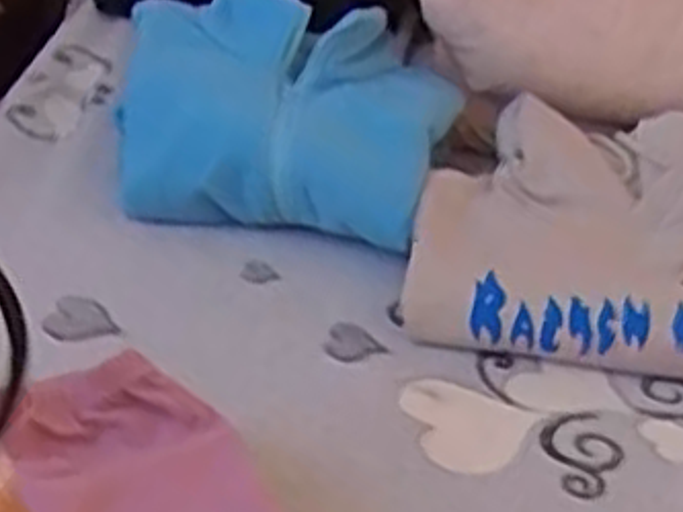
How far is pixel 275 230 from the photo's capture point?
3.354 feet

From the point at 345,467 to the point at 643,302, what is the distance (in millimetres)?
249

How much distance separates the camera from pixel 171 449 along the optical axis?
0.728m

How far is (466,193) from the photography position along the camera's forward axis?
101.5 cm

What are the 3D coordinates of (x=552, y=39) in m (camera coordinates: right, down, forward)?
(0.183, -0.188, 1.088)

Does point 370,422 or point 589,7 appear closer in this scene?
point 370,422

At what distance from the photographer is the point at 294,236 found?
3.344 feet

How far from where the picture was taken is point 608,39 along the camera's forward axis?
41.98 inches

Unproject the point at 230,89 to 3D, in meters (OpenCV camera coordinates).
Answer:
(-0.092, -0.139, 1.063)

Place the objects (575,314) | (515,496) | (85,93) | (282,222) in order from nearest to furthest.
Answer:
(515,496), (575,314), (282,222), (85,93)

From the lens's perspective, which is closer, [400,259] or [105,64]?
[400,259]

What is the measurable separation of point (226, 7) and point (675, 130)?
396 millimetres

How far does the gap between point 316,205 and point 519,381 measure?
23.0cm

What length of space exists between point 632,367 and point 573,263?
0.293ft

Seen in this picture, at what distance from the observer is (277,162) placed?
3.386ft

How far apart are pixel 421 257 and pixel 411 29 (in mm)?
490

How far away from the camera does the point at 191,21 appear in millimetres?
1102

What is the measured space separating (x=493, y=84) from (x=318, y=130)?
175 millimetres

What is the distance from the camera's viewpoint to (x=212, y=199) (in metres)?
1.045

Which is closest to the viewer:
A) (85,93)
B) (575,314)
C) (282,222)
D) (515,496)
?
(515,496)

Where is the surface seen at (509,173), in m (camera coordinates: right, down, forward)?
(0.138, -0.068, 1.029)

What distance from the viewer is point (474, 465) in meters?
0.834

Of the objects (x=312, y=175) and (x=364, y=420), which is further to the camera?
(x=312, y=175)
